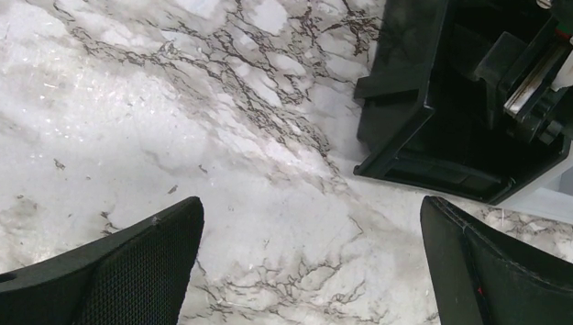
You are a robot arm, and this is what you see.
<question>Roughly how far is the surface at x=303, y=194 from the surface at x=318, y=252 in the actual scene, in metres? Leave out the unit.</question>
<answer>0.041</answer>
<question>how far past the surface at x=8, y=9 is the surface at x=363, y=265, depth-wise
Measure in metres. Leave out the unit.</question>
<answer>0.076</answer>
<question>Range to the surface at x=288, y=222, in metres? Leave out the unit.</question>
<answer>0.255</answer>
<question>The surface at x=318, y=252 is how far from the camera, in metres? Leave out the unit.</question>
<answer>0.264</answer>
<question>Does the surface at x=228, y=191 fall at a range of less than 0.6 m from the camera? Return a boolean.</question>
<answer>true</answer>
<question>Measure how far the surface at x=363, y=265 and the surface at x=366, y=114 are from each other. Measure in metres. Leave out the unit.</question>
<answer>0.106</answer>
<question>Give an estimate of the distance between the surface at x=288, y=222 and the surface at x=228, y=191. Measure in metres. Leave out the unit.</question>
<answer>0.043</answer>
